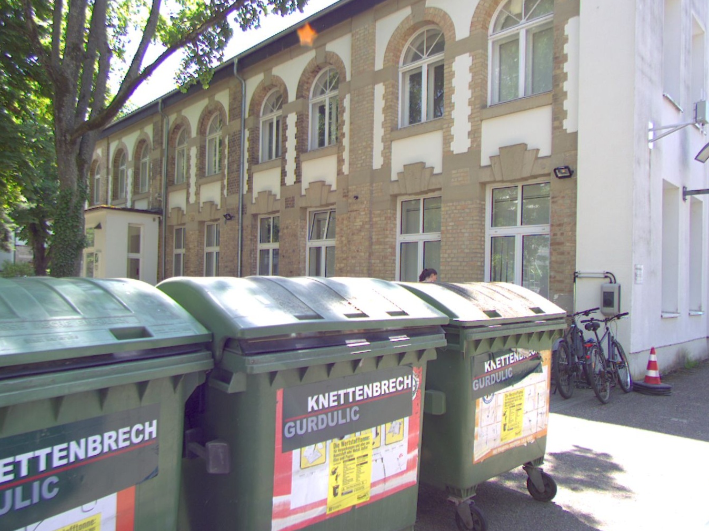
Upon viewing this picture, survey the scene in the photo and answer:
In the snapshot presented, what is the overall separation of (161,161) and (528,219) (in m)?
13.5

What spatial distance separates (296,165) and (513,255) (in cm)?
603

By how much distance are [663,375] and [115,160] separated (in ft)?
68.5

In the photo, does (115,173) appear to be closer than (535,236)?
No

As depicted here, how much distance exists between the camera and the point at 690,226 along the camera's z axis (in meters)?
12.1

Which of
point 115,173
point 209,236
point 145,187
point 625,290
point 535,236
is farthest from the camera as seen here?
point 115,173

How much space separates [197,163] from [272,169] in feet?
13.0

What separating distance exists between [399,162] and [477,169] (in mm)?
1895

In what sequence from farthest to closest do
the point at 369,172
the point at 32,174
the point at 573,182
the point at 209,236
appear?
1. the point at 209,236
2. the point at 32,174
3. the point at 369,172
4. the point at 573,182

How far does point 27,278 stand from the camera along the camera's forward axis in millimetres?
1646

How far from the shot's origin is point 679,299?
10.4 m

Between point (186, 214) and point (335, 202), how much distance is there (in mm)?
6790

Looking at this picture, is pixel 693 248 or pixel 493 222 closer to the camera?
pixel 493 222

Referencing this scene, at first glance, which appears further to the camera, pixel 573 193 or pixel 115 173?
pixel 115 173

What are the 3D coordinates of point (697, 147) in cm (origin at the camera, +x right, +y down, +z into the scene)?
(671, -224, 1126)

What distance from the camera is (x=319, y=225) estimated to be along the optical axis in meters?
14.3

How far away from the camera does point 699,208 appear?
12015 mm

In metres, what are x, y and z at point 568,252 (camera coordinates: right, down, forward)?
(3.48, -0.21, 9.09)

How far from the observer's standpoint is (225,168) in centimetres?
1578

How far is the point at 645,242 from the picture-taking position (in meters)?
8.69

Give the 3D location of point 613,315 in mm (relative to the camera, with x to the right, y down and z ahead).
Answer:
(3683, 692, 7990)

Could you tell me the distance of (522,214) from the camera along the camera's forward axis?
32.4 ft

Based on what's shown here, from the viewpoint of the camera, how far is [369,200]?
11809 millimetres
